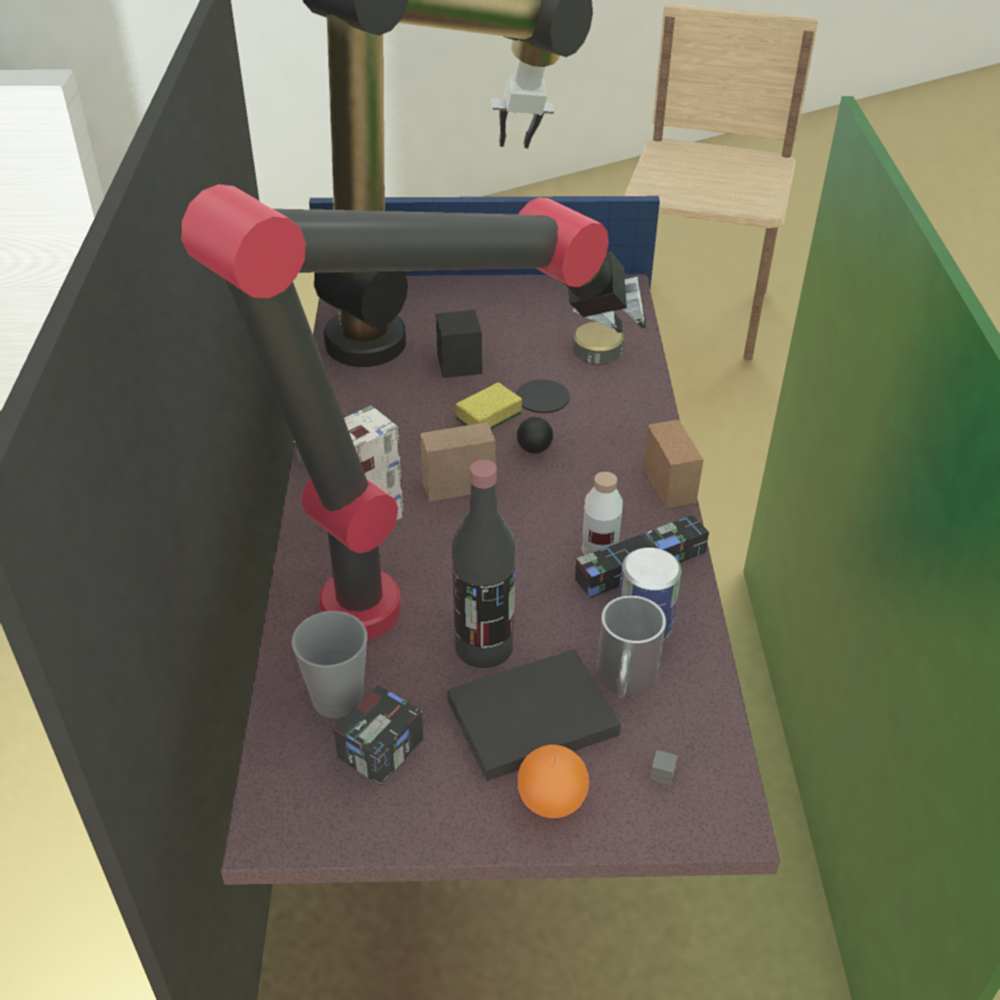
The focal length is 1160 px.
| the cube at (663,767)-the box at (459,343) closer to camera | the cube |
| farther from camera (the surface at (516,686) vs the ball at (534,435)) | the ball at (534,435) |
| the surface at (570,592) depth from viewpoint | 158 cm |
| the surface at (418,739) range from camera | 139 cm |
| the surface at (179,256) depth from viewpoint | 152 cm |
